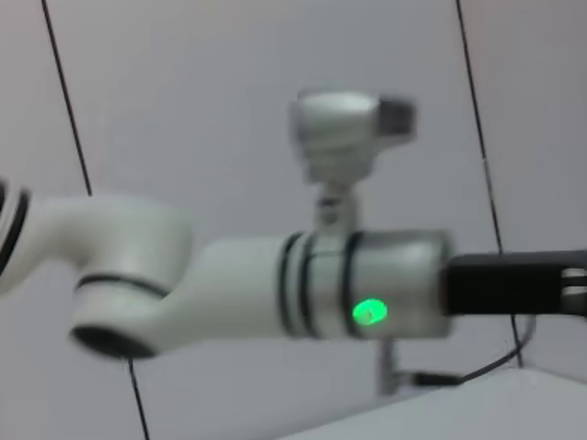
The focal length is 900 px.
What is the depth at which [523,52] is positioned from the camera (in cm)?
85.7

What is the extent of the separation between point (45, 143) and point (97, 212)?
304 millimetres

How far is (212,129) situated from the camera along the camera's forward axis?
86.9cm

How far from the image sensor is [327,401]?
910 mm

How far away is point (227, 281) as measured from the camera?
51.0cm

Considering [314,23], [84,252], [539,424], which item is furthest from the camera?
[314,23]

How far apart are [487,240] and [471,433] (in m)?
0.241

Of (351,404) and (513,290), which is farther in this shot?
(351,404)

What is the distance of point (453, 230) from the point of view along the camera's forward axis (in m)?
0.943

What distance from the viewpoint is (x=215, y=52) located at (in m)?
0.868

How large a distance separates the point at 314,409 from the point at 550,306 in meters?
0.488

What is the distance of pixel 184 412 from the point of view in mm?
871

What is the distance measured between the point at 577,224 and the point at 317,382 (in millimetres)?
299

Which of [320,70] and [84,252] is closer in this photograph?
[84,252]

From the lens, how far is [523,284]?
1.501ft

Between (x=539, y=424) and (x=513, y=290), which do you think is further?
(x=539, y=424)

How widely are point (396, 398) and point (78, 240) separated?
486mm

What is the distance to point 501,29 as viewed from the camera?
2.902ft

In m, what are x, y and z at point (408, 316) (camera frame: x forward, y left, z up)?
(0.478, -0.061, -0.052)

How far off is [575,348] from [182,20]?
0.489m

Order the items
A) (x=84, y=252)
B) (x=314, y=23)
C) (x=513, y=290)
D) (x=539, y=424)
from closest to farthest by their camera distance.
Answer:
(x=513, y=290), (x=84, y=252), (x=539, y=424), (x=314, y=23)

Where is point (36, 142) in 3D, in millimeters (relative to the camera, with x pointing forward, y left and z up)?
(826, 226, 68)

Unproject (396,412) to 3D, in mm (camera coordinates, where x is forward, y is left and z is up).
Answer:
(895, -103, -194)
